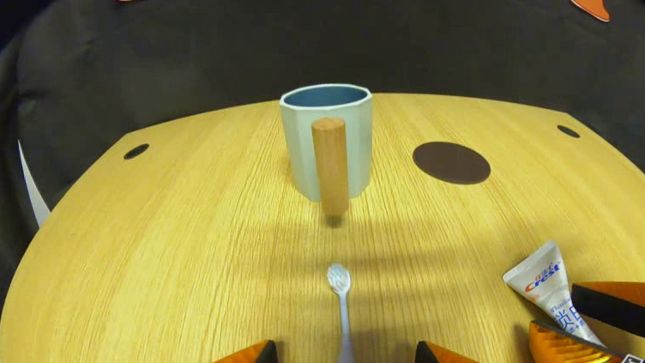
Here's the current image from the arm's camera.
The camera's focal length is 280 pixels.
Operator: i need the depth for the point at 181,168
Robot: About 33.8 centimeters
Operator: The point at 443,333 is less than 25 centimeters from camera, true? Yes or no?
Robot: Yes
Operator: is the point at 217,56 closer than 100 centimeters to the camera
Yes or no?
Robot: Yes
Operator: The point at 443,333 from the point at 181,168, distance?
Robot: About 36.0 centimeters
Operator: dist the point at 256,172 to the point at 217,56?
Robot: About 30.0 centimeters
Operator: Find the distance between the point at 327,359 and the camera.
Robot: About 13.0 centimeters
Operator: Work out which of the point at 176,274 and the point at 256,172 is closer to the camera.
Robot: The point at 176,274
